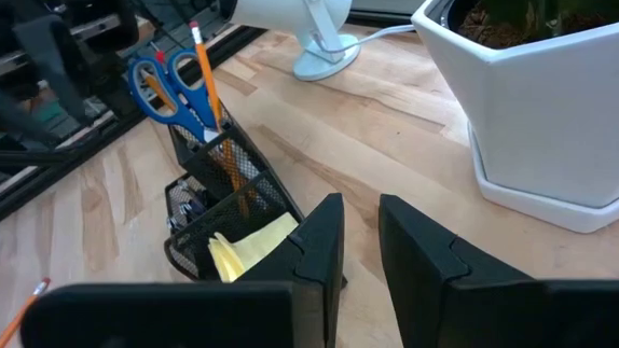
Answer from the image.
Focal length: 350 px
left or right to line up w/ the blue-handled scissors at [157, 79]? Answer in a sentence. -> With the gripper as reference, the blue-handled scissors at [157, 79] sit to the left.
left or right to line up w/ the orange pencil at [206, 79]? Answer in a sentence. -> With the gripper as reference, the orange pencil at [206, 79] sits to the left.
how far do the fingers have to go forward to get to the blue-handled scissors at [157, 79]
Answer in a sentence. -> Ignoring sideways offset, the blue-handled scissors at [157, 79] are ahead of the fingertips along the gripper's pointing direction by 22.2 cm.
In gripper-forward terms, how far away is the orange pencil at [206, 79] from the tips? Answer in a sentence. -> The orange pencil at [206, 79] lies ahead of the gripper tips, along the gripper axis, by 22.2 cm.
